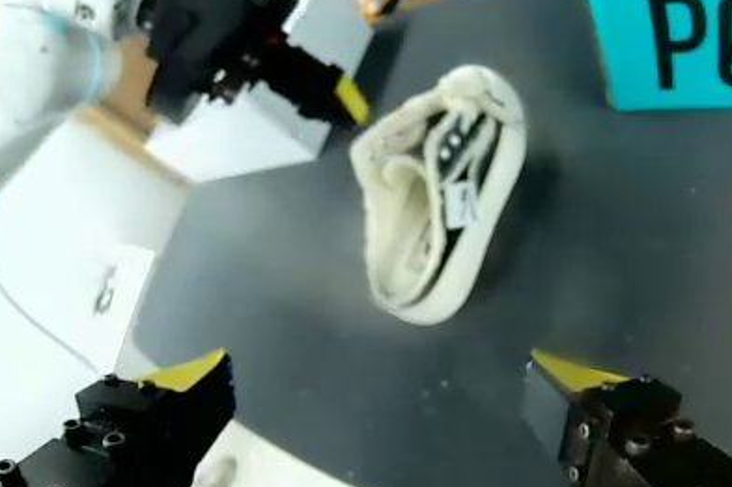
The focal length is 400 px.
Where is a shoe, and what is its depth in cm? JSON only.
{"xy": [437, 166], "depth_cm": 29.1}
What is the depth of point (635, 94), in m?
0.285
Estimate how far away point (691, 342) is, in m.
0.197
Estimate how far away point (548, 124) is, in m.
0.354
